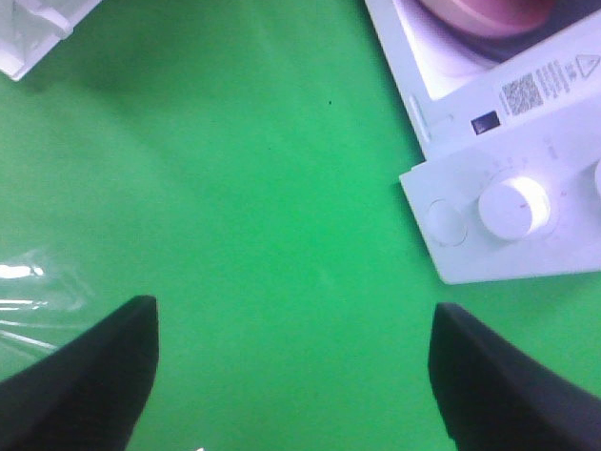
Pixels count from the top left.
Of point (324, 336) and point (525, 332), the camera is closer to point (324, 336).
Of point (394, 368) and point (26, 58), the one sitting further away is point (394, 368).
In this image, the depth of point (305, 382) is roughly 13 inches.
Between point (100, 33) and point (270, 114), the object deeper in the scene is point (270, 114).
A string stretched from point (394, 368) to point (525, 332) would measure 6 inches.
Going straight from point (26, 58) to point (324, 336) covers 10 inches.
